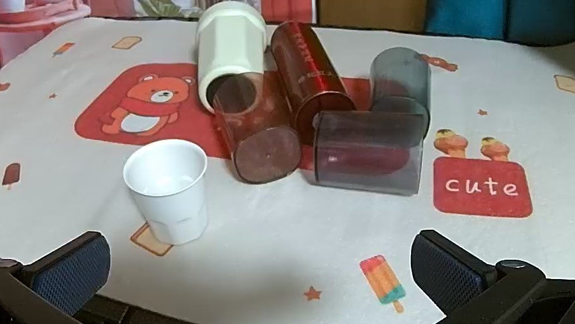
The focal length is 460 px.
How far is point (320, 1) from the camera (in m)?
0.871
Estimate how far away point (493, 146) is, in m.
0.422
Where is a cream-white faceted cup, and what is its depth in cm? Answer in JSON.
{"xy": [229, 52], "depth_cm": 47.0}
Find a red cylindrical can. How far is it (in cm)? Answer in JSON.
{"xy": [310, 78], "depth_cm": 44.6}
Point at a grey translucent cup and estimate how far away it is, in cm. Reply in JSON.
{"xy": [401, 78], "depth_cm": 43.5}
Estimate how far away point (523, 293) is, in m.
0.073
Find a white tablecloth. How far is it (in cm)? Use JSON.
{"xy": [283, 251], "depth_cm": 34.3}
